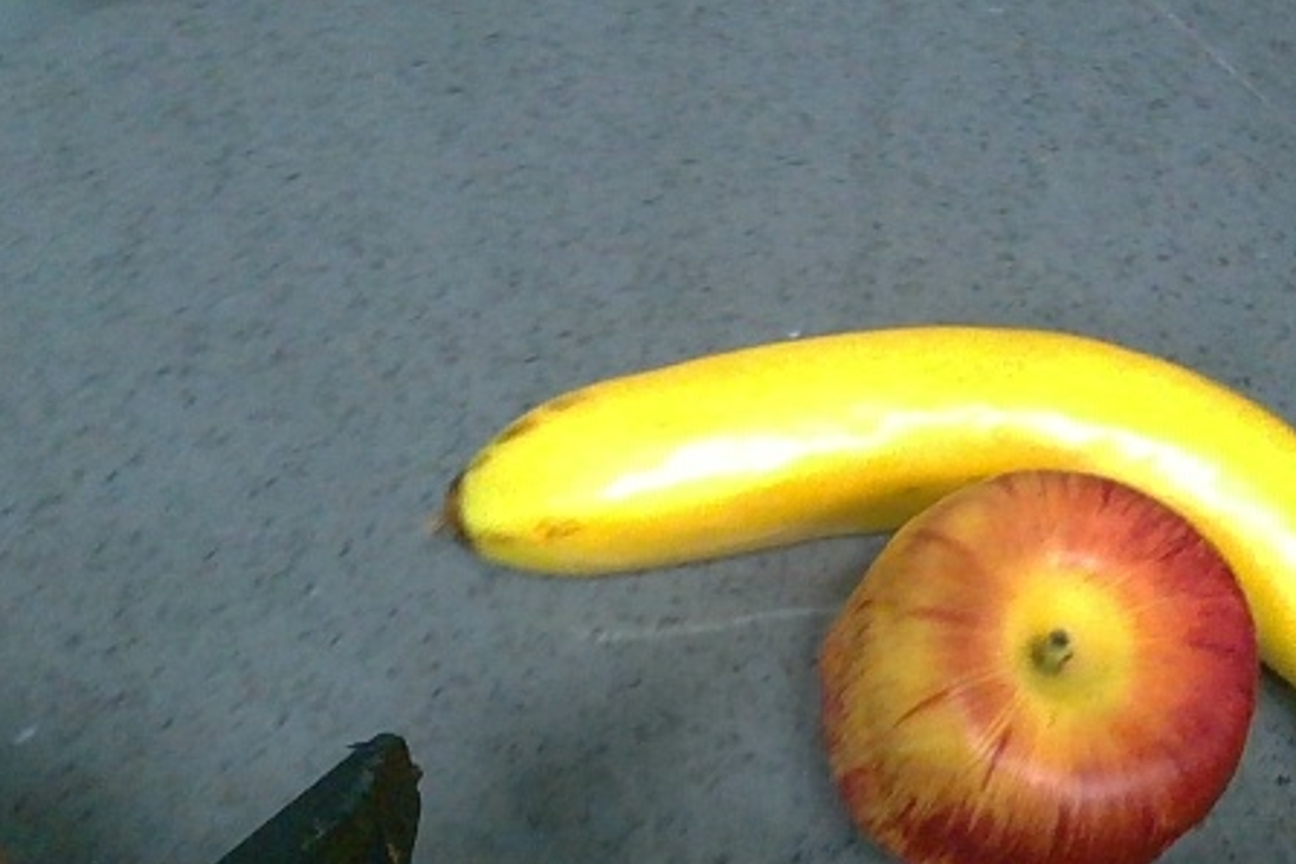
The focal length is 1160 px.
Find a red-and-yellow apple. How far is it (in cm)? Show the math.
Location: (1042, 659)
Endpoints: (867, 572), (1214, 804)
Span in pixels = sqrt((1214 - 867)^2 + (804 - 572)^2) = 417 px
Real span: about 6.2 cm
Depth = focal length * real span / span in pixels = 1160 * 6.2 / 417 = 17.2 cm
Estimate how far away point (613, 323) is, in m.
0.280
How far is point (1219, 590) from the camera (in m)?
0.180
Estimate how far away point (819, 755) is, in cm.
22.8
